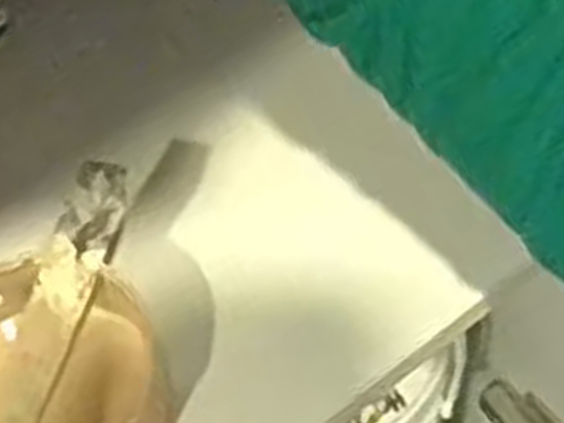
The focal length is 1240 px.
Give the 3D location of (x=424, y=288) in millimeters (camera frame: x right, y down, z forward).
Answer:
(52, 28, 451)

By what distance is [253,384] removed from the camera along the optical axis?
1.466 ft

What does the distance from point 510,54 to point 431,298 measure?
131mm

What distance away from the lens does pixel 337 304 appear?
0.45 m

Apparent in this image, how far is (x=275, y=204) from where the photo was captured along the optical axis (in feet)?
1.57

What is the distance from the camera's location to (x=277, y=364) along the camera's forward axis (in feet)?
1.47

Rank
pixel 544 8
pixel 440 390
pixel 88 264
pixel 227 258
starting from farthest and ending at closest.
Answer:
pixel 440 390, pixel 227 258, pixel 88 264, pixel 544 8

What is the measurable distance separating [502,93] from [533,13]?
0.081 ft

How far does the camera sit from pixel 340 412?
44.2cm

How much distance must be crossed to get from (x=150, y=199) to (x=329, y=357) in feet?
0.33

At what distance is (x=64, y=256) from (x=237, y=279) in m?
0.07

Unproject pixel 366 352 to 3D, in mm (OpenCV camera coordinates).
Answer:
(30, 50, 442)

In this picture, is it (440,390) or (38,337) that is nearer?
(38,337)

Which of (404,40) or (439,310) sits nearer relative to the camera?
(404,40)

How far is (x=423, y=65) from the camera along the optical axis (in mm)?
356

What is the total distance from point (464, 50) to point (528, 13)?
0.02m

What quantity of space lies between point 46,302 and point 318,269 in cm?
10.2

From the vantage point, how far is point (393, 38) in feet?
1.17

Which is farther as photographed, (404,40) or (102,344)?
(102,344)

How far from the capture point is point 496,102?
0.35 metres

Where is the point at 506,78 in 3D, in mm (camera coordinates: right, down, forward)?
(61, -36, 344)

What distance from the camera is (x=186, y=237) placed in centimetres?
47.4

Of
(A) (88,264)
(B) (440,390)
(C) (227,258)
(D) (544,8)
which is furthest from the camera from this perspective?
(B) (440,390)
